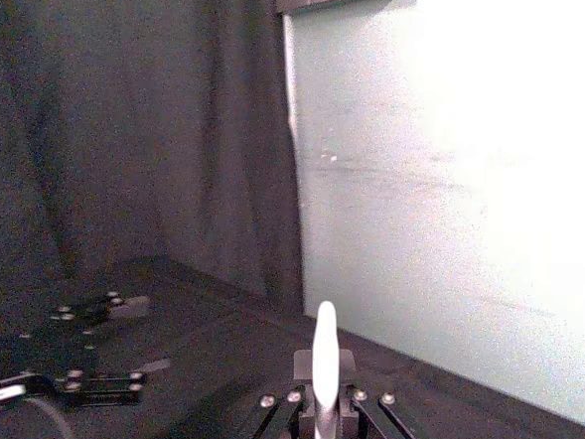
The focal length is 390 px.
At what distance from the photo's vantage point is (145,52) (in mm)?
723

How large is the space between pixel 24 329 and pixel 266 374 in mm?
388

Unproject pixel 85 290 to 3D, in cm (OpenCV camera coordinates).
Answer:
(-36.0, 12.4, 68.2)

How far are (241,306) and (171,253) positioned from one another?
1.039 feet

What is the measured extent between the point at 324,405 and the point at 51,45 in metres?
0.731

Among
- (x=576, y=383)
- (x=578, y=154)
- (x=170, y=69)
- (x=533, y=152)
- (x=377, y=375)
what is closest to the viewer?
(x=377, y=375)

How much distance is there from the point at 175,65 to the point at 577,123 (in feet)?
2.254

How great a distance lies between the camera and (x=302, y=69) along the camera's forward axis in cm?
82.9

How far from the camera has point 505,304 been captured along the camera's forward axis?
2.211 feet

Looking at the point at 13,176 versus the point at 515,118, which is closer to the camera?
the point at 515,118

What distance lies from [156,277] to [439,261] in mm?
528

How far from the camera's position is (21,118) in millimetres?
630

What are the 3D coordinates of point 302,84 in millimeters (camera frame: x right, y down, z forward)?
(21, -290, 840)

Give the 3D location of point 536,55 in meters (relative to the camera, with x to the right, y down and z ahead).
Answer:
(0.355, -0.239, 0.558)

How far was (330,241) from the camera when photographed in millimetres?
894

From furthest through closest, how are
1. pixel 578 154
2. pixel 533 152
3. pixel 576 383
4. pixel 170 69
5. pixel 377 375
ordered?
pixel 170 69 > pixel 576 383 > pixel 533 152 > pixel 578 154 > pixel 377 375

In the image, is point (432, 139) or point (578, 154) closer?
point (578, 154)

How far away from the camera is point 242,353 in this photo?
0.489 metres

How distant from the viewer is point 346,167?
0.818m

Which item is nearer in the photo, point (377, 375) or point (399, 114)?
point (377, 375)

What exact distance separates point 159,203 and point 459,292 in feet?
2.022

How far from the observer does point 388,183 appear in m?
0.763

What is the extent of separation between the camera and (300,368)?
0.146 metres
